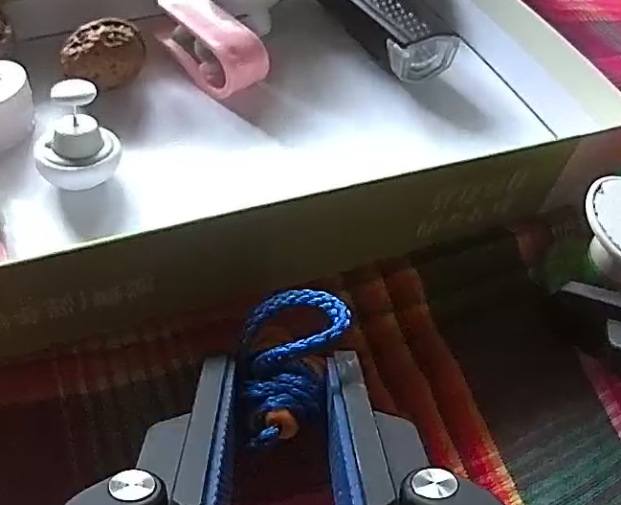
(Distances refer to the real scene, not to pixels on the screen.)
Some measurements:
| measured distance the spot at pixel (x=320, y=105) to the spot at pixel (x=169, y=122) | 5 centimetres. |
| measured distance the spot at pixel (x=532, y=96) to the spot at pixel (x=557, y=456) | 14 centimetres. |
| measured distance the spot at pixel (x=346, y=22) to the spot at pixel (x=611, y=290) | 15 centimetres. |
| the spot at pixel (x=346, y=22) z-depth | 22 centimetres. |
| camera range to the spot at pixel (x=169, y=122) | 19 centimetres. |
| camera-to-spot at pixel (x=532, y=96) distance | 22 centimetres. |
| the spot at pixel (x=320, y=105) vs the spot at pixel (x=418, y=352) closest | The spot at pixel (x=418, y=352). |
